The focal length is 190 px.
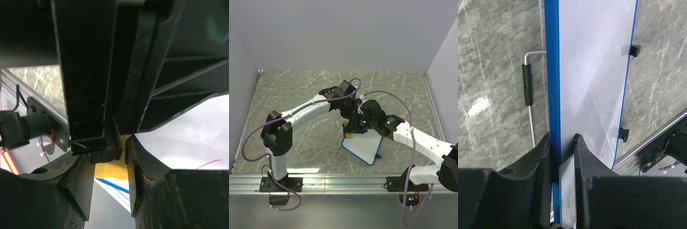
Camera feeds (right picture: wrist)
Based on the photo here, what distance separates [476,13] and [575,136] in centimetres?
16.9

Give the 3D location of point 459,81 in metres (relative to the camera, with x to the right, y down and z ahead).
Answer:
(-0.129, -0.037, 0.211)

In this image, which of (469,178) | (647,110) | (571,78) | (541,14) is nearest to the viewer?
(469,178)

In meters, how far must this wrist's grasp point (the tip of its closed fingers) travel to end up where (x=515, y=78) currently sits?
0.128

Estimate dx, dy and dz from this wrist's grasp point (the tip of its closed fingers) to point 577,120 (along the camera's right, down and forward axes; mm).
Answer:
(10, -14, 0)

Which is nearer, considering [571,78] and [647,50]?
[571,78]

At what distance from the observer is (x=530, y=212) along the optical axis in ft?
0.212

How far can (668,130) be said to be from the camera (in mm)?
435

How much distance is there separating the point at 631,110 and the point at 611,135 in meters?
0.116

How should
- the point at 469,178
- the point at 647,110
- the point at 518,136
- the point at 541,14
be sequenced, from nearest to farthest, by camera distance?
the point at 469,178, the point at 541,14, the point at 518,136, the point at 647,110

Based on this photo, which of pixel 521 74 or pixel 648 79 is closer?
pixel 521 74

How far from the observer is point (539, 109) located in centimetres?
27.0

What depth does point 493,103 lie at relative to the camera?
237mm

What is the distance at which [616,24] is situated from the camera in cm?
19.4

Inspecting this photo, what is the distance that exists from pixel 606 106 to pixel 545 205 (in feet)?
0.481

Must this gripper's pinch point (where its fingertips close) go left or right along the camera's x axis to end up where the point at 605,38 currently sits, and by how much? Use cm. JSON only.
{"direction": "right", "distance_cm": 3.5}

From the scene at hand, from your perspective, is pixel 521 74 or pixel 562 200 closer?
pixel 562 200

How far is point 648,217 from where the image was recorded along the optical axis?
0.030 meters

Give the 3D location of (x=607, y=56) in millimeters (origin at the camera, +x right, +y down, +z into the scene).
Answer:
(35, -57, 184)

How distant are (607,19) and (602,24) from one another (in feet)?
0.048

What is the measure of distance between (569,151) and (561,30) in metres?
0.085

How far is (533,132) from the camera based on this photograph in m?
0.278

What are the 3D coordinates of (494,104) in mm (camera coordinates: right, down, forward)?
(-100, -12, 238)

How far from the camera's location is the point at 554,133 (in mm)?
122

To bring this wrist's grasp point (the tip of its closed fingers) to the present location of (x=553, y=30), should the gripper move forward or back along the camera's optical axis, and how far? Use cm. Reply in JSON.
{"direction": "back", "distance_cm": 5.2}

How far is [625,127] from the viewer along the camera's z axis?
0.369m

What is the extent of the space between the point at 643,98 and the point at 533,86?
0.219 metres
